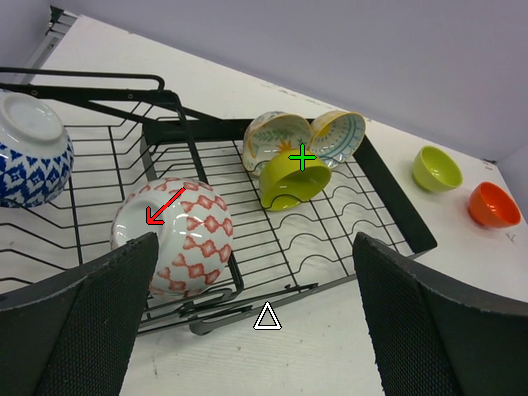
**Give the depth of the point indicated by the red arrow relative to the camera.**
The camera is 25.4 centimeters from the point indicated by the red arrow.

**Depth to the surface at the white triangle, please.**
42.3 centimeters.

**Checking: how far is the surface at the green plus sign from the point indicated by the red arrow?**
Roughly 24.8 centimeters in a straight line.

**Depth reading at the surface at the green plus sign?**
The camera is 44.2 centimeters from the surface at the green plus sign.

